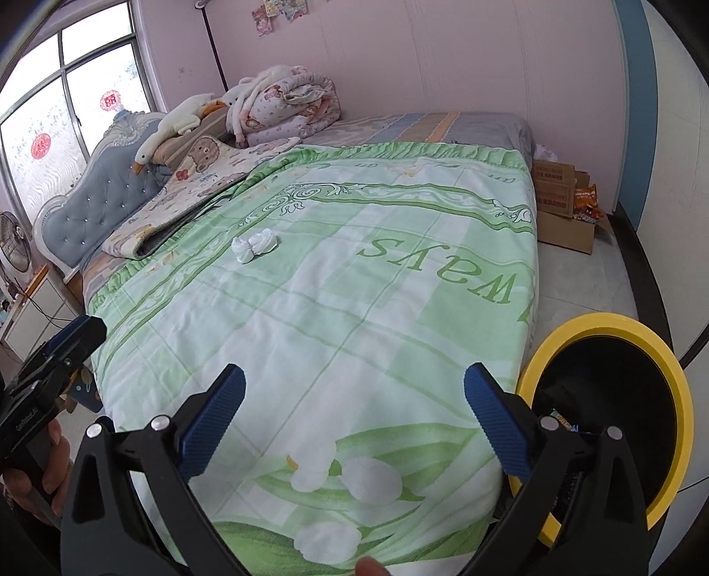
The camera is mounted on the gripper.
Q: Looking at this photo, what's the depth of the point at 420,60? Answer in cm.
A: roughly 111.6cm
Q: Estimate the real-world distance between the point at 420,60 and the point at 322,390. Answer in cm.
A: roughly 169.3cm
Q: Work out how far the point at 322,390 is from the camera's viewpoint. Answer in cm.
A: roughly 23.7cm
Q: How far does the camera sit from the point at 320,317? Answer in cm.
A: roughly 31.2cm
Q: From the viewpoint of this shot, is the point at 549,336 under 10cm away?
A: no
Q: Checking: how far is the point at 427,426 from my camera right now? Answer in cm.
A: roughly 20.3cm
